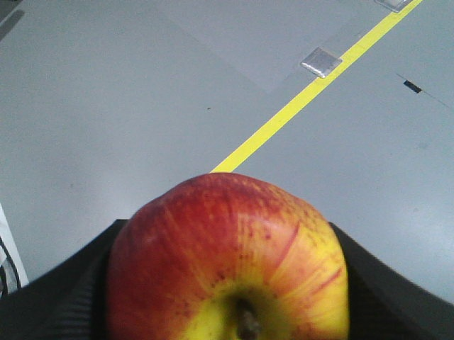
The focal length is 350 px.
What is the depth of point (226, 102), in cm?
141.4
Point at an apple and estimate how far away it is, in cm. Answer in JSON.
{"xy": [228, 258], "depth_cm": 8.2}
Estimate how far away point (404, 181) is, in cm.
116.7
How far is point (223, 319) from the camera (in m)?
0.087
